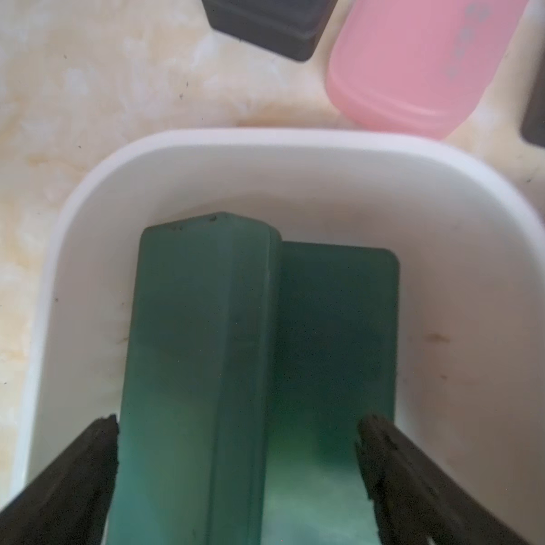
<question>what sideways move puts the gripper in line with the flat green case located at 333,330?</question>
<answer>3.5 cm to the right</answer>
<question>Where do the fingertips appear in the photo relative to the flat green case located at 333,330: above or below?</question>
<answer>below</answer>
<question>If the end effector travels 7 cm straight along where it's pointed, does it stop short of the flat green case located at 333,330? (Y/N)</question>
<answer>N</answer>
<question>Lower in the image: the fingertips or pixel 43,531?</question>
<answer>pixel 43,531</answer>
